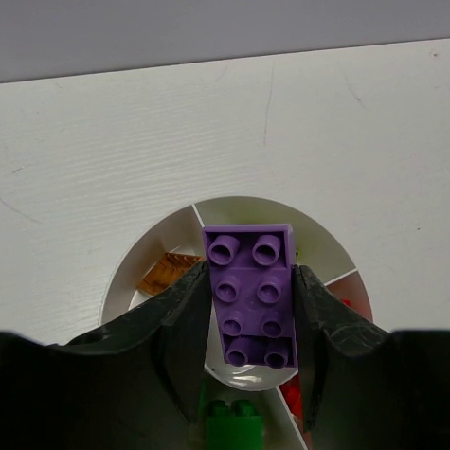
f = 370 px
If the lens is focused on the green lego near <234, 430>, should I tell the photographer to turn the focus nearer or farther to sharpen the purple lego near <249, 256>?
Nearer.
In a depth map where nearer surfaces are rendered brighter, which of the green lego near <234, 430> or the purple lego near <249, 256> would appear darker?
The green lego.
